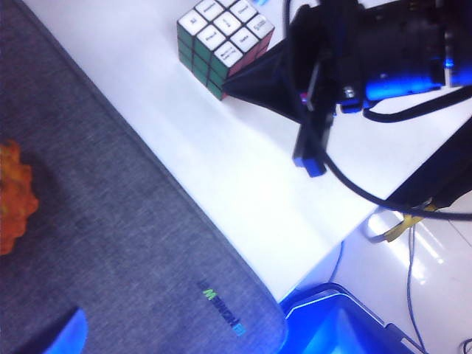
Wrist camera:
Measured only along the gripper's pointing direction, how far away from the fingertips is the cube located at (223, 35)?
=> 22.4cm.
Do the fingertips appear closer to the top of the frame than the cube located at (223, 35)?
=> No.
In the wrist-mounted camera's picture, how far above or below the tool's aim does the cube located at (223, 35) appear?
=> 4.9cm up.
